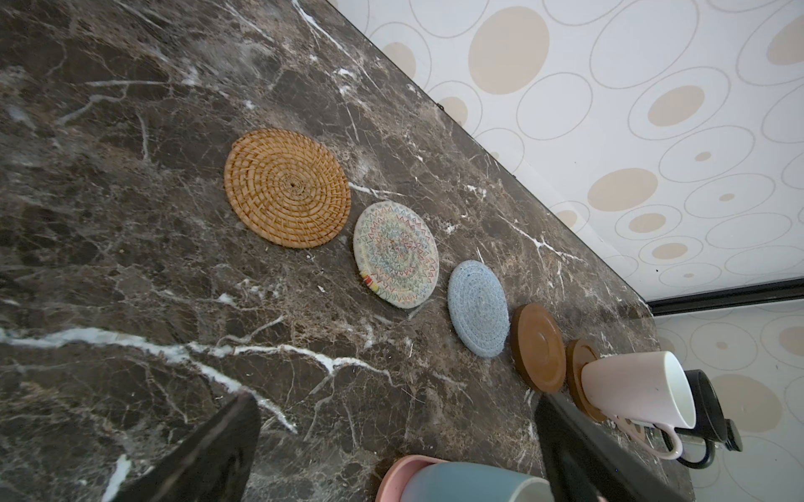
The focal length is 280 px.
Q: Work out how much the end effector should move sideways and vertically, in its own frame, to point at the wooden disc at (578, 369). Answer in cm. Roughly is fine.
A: The sideways and vertical offset from the gripper's axis to the wooden disc at (578, 369) is 27 cm right and 25 cm down.
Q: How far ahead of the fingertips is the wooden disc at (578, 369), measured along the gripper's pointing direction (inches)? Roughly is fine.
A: The gripper's remaining advance to be level with the wooden disc at (578, 369) is 9 in.
